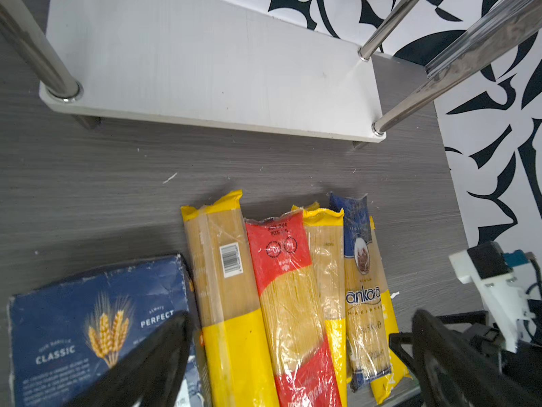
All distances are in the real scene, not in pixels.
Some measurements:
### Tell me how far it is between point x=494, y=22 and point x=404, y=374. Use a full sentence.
From point x=494, y=22 to point x=404, y=374 it is 81.5 cm.

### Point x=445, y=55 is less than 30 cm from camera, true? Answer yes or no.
No

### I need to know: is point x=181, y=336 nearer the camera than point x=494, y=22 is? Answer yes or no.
Yes

